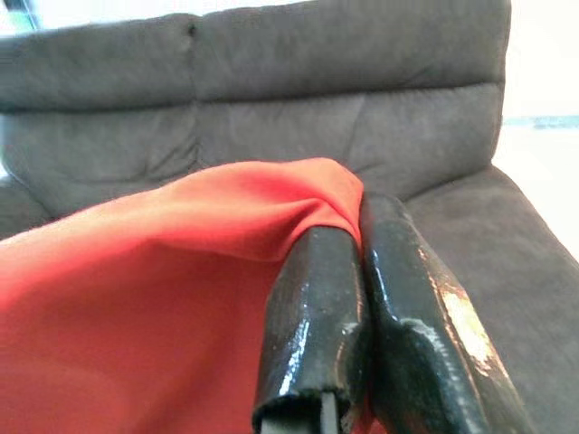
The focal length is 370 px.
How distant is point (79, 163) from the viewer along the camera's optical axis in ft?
3.196

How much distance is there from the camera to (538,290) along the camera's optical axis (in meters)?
0.445

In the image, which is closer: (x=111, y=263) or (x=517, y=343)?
(x=111, y=263)

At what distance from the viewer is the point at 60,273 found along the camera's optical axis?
0.084 meters

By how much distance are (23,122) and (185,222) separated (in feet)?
3.957

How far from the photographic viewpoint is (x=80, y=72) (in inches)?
36.16

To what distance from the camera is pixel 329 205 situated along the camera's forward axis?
3.02 inches

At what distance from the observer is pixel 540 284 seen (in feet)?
1.489

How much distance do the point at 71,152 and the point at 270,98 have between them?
56.4 cm

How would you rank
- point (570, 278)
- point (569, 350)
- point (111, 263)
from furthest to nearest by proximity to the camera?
point (570, 278) > point (569, 350) > point (111, 263)

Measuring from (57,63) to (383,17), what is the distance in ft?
2.636

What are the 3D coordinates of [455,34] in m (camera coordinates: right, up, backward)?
(0.318, 0.342, -0.693)

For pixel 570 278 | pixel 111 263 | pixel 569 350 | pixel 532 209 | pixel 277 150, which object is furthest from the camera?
pixel 277 150

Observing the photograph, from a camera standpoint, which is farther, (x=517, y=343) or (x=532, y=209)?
(x=532, y=209)

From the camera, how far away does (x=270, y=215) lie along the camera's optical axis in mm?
75

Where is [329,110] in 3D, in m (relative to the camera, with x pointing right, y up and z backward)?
(0.089, 0.226, -0.801)

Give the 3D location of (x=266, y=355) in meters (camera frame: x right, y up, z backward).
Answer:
(-0.003, -0.021, -0.055)

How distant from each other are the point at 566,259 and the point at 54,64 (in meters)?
1.159

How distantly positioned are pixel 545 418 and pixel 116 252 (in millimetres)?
400

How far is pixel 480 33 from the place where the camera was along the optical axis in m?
0.691

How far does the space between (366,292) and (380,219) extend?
0.017 meters

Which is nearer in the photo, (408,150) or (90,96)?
(408,150)

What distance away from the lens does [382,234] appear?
0.068 meters
